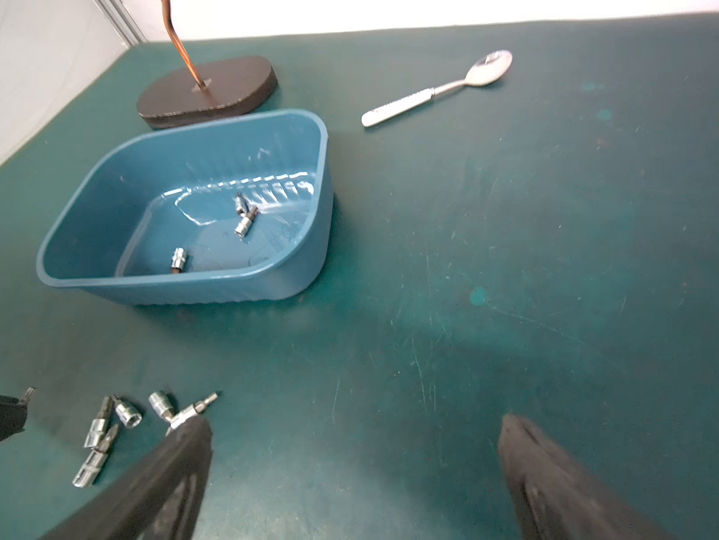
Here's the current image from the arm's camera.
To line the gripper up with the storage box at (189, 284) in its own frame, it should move 121 mm left and 23 mm down.
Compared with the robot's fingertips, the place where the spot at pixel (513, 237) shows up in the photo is higher.
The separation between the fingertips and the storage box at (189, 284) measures 179 mm.
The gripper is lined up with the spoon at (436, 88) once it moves 102 mm right and 103 mm up.
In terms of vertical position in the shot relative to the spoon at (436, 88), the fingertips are further down.
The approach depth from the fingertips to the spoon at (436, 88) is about 355 mm.
